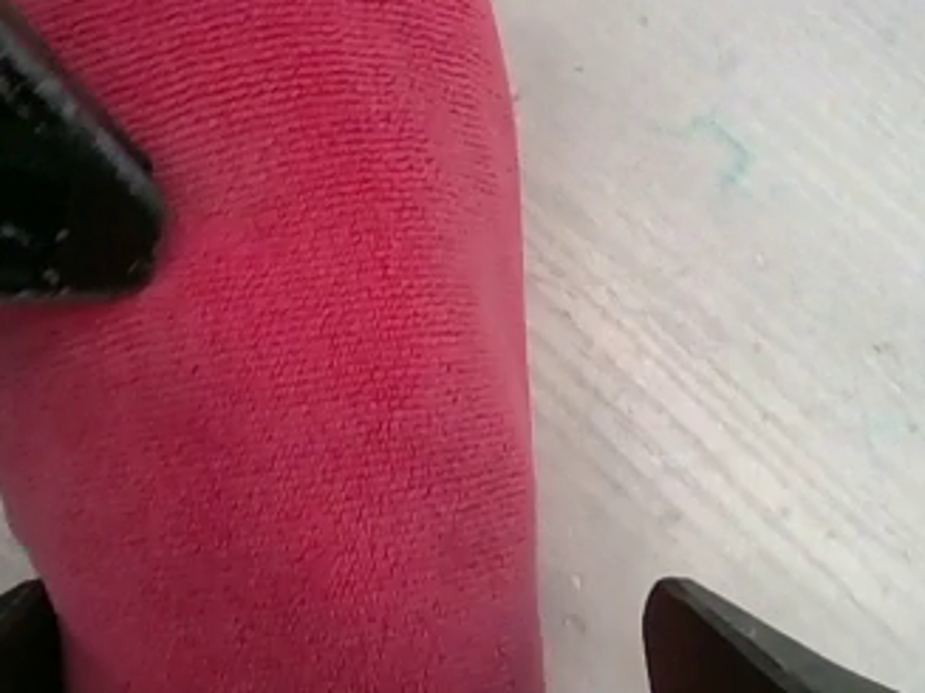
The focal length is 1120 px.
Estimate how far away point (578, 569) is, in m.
0.20
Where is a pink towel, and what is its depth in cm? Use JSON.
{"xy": [267, 468], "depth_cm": 12.3}
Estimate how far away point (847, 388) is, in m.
0.19
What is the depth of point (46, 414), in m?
0.13
